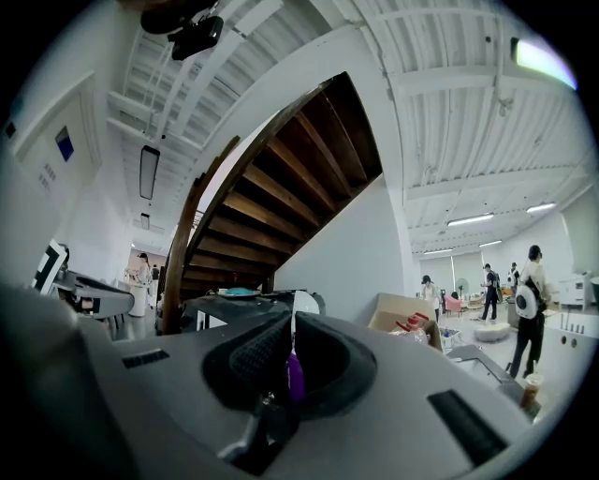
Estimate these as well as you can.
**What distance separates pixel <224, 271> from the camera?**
1.7 metres

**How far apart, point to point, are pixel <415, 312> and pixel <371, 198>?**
1.3 metres

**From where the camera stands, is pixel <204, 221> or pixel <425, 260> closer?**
Pixel <204, 221>

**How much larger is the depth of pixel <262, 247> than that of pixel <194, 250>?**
0.6 metres

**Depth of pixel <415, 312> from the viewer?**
1.0 metres

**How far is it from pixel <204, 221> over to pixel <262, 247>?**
0.8 metres

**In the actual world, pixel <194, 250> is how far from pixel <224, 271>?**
0.6 metres

